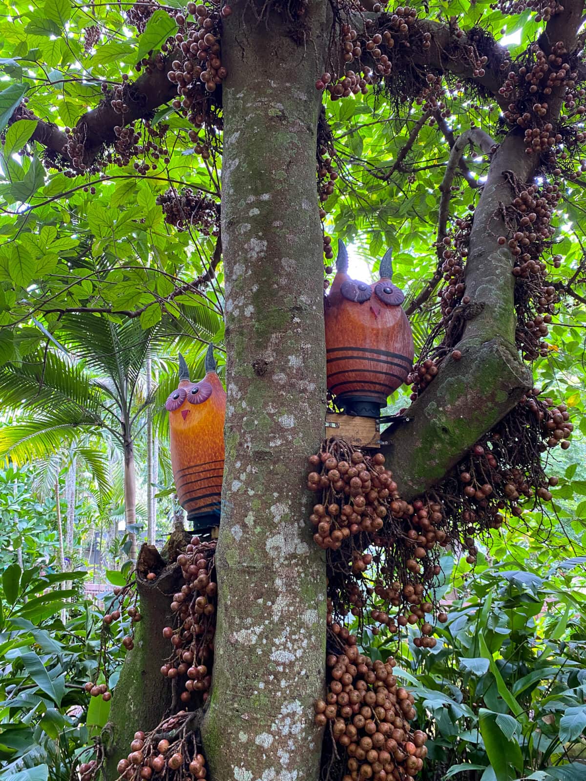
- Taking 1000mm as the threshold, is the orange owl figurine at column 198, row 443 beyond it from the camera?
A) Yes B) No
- A) Yes
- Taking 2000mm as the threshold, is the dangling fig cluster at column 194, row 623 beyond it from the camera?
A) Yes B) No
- B) No
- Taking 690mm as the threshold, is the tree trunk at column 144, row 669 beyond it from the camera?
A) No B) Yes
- B) Yes
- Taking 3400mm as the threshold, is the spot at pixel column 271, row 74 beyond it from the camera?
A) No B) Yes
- A) No
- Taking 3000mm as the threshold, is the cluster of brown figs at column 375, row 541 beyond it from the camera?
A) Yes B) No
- B) No
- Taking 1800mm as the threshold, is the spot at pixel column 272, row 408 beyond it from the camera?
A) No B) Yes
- A) No
